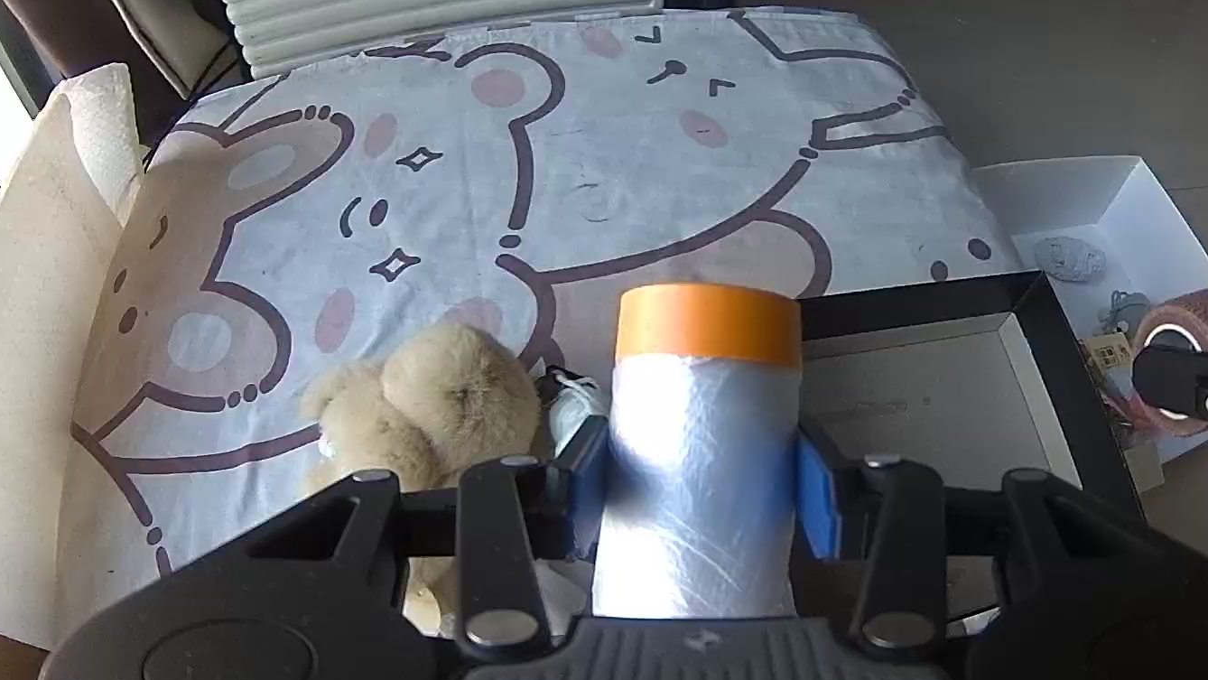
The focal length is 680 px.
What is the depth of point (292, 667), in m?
0.048
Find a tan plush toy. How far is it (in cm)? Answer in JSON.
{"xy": [432, 412], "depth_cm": 29.6}
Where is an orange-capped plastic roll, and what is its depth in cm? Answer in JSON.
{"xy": [703, 430], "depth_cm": 12.8}
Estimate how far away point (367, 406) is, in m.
0.299
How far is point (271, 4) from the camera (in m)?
0.487
